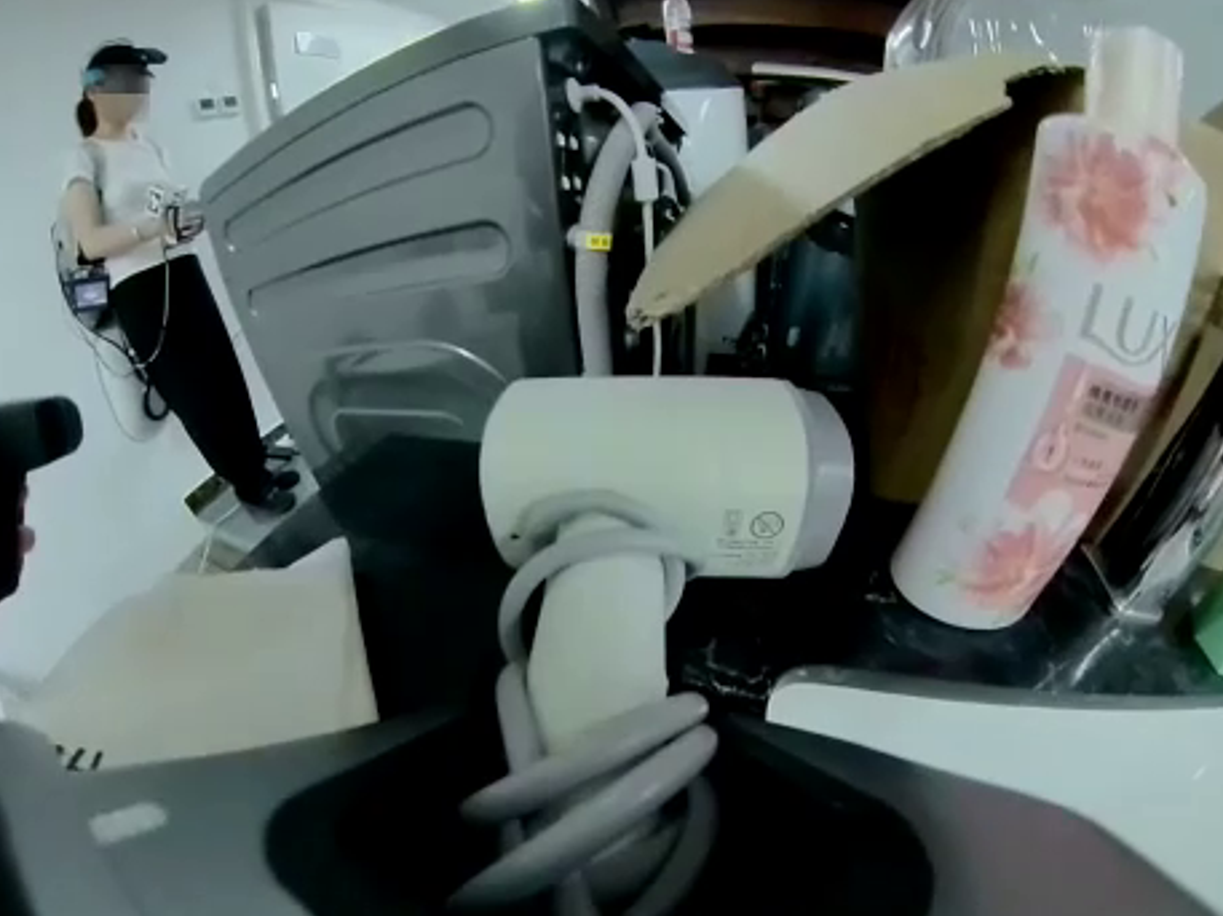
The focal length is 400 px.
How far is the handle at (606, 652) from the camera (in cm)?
9.3
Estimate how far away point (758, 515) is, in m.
0.108
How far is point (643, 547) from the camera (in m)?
0.102
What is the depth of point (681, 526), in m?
0.111
